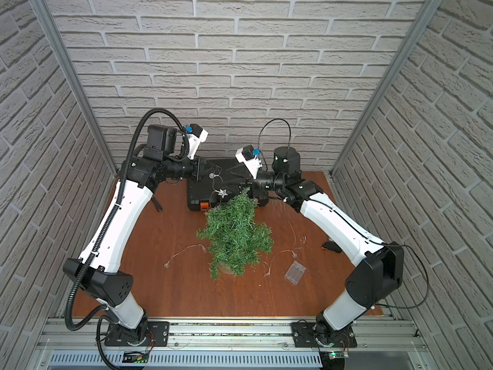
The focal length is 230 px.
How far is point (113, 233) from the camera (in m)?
0.446
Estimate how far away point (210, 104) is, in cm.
97.9
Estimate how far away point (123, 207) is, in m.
0.457
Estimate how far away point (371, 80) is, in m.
0.897
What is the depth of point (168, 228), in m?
1.016
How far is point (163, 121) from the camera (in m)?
1.045
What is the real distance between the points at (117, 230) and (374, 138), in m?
1.057
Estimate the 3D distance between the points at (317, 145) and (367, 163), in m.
0.235
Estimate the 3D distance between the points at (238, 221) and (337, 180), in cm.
86.7
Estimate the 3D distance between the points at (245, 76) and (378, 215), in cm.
77.1
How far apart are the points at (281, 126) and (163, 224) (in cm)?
70.3
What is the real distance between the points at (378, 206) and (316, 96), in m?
0.515
